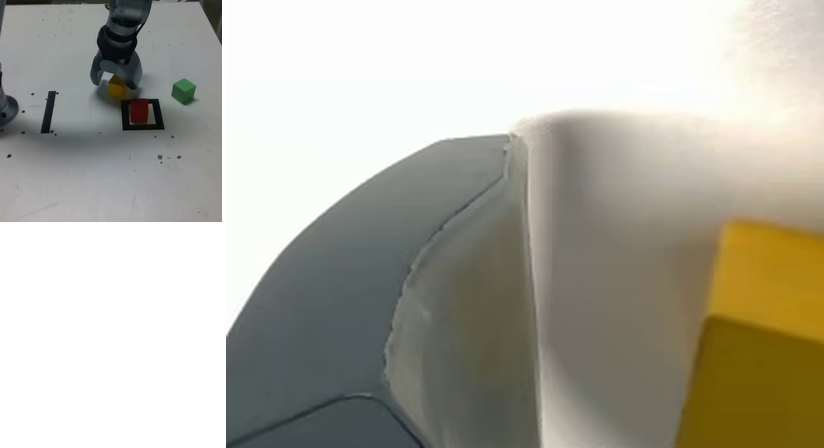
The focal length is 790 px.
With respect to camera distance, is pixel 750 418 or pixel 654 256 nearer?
pixel 750 418

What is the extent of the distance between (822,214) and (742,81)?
0.030 metres

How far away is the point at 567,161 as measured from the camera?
0.164m

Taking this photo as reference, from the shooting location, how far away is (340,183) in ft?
0.602

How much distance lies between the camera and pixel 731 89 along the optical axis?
14.7cm

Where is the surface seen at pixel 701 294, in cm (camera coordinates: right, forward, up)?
(3.7, 16.7, -1.5)

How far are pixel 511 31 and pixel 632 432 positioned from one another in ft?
0.316

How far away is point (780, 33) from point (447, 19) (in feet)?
0.210

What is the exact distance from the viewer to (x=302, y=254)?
3.64 inches

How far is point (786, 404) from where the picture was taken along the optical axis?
0.407ft

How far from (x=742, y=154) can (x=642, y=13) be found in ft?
0.108

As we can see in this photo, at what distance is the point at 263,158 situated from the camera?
0.187 meters

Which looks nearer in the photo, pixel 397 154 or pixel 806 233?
pixel 806 233

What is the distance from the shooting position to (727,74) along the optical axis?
5.77 inches

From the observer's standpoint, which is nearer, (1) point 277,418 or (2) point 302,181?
(1) point 277,418

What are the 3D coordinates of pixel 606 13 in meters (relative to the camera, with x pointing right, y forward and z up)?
(0.015, 0.149, 0.040)

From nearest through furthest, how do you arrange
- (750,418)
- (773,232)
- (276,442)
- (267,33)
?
(276,442) < (750,418) < (773,232) < (267,33)

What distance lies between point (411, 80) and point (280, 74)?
1.28 inches

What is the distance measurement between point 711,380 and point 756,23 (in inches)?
2.51

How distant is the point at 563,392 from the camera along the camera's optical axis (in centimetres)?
18.7

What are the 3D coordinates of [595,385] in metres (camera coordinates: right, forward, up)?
(0.016, 0.184, -0.038)

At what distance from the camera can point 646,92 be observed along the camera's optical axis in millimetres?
153

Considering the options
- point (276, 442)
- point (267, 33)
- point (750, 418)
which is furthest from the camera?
point (267, 33)
